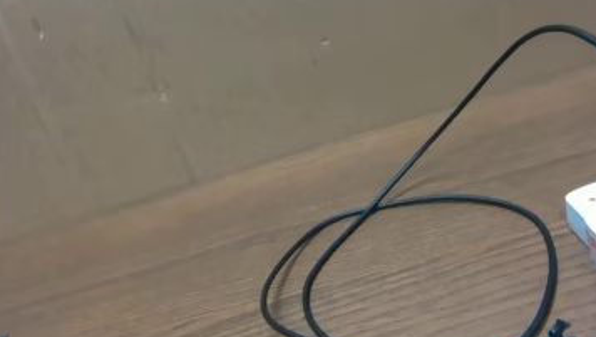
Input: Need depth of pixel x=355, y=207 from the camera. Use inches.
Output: It's 19.2 in away.
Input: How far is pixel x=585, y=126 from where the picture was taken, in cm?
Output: 48.1 cm from the camera.
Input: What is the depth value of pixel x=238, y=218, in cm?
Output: Pixel x=238, y=218 sits about 54.2 cm away.
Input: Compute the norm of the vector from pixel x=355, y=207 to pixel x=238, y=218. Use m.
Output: They're about 0.124 m apart.
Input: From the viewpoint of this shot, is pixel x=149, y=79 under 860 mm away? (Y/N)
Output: Y
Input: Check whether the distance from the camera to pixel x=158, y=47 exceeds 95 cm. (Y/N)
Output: N
